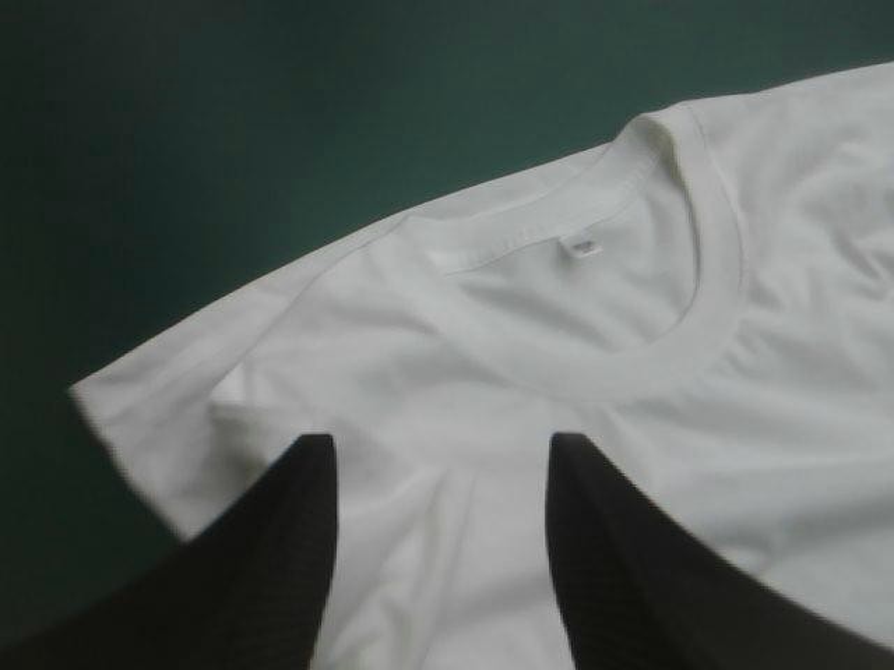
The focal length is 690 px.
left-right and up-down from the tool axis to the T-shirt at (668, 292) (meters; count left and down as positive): -0.110, 0.043
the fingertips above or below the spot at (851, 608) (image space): above
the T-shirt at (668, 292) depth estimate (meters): 0.336
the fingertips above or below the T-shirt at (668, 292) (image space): below
